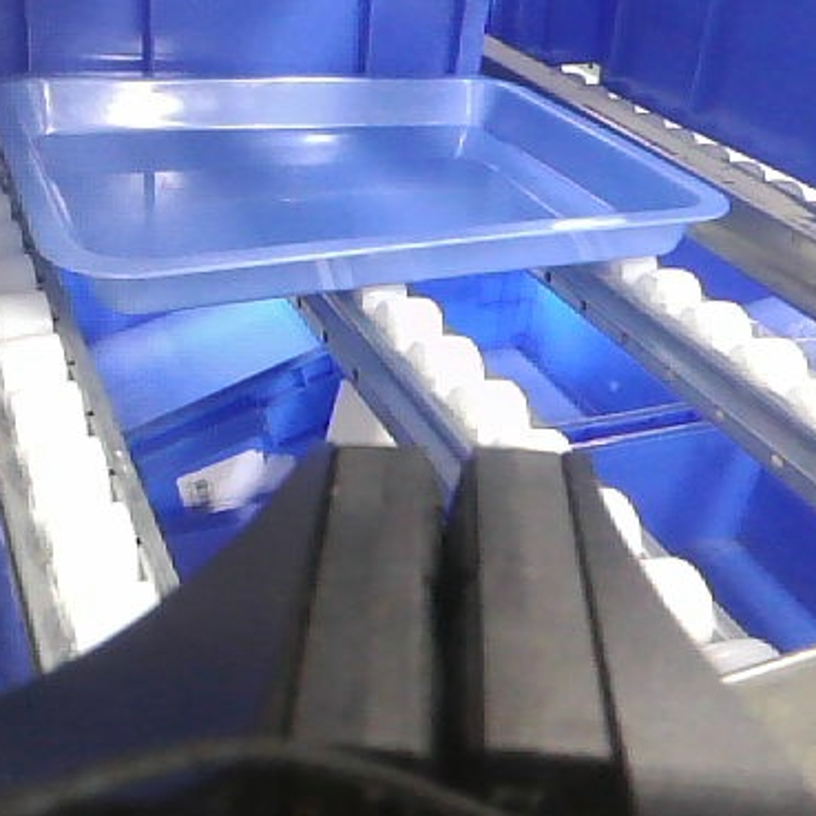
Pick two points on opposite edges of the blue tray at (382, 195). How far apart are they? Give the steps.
Actual size ≈ 35.2 cm
Edge pixels: (18, 195), (719, 195)
Size in the image = 719 − 18 = 701 px
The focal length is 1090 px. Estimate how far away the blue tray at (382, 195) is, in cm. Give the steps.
Distance from the camera = focal length × actual size ÷ size in the image = 1090 × 35.2 ÷ 701 = 54.7 cm
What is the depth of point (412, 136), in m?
0.679
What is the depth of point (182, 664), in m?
0.076
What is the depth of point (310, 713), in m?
0.072
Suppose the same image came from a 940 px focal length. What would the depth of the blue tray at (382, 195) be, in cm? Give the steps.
Distance from the camera = focal length × actual size ÷ size in the image = 940 × 35.2 ÷ 701 = 47.2 cm
